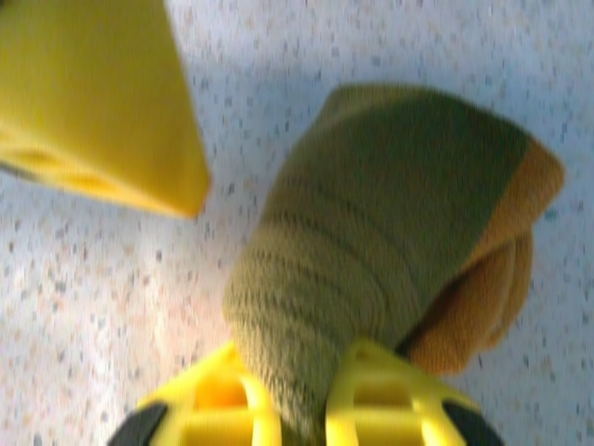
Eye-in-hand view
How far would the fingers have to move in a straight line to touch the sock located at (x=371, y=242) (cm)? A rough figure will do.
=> 4
